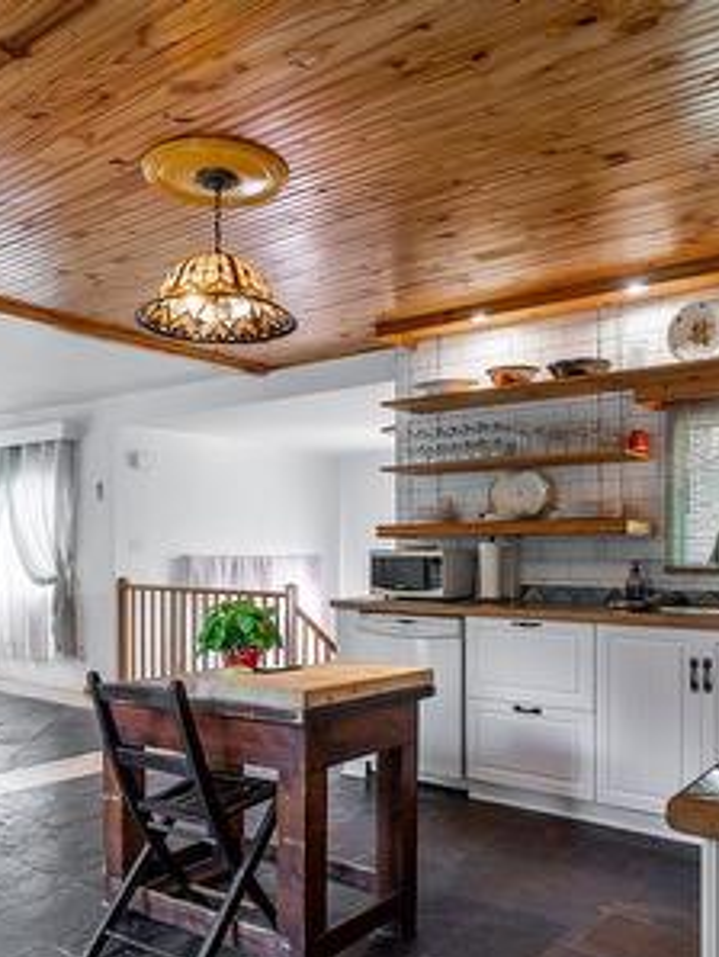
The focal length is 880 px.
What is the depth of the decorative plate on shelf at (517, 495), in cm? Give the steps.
Endpoints: (489, 495), (554, 495)
Real size ≈ 34.7 cm
Size in the image = 554 − 489 = 65 px
Depth = focal length × real size ÷ size in the image = 880 × 34.7 ÷ 65 = 469.8 cm
